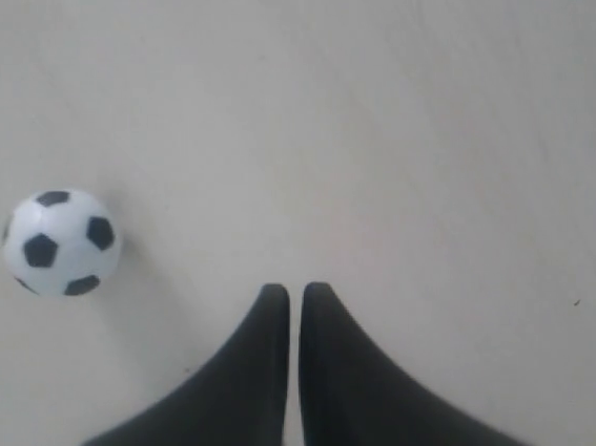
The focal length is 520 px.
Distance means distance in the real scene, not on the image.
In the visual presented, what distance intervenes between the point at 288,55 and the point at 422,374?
0.119 metres

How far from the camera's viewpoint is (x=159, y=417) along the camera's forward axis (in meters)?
0.063

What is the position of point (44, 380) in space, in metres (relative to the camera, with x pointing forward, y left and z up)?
(0.212, 0.102, -0.063)

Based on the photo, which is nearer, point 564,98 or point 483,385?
point 564,98

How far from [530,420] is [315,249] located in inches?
3.79

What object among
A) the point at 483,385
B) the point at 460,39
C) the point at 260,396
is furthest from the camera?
the point at 483,385

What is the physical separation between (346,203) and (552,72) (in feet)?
0.238

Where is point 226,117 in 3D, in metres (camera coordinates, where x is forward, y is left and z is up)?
(0.171, 0.024, 0.035)

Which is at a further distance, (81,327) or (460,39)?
(81,327)

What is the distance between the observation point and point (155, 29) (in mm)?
166

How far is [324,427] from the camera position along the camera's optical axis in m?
0.071

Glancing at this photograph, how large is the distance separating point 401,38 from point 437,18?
0.012 meters

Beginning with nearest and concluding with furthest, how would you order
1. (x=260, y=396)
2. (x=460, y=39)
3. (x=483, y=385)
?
1. (x=260, y=396)
2. (x=460, y=39)
3. (x=483, y=385)

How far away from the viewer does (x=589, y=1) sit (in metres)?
0.147

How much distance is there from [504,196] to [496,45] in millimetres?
46

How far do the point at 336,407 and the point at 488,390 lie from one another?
0.137 meters

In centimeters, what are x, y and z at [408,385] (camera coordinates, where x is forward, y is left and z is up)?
(7.5, -1.6, -2.3)

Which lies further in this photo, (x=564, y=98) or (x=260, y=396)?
(x=564, y=98)

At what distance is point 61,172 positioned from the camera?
0.608ft

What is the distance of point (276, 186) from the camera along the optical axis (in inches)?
6.89

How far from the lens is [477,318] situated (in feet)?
0.582

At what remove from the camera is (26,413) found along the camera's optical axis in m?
0.218

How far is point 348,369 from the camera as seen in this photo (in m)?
0.079
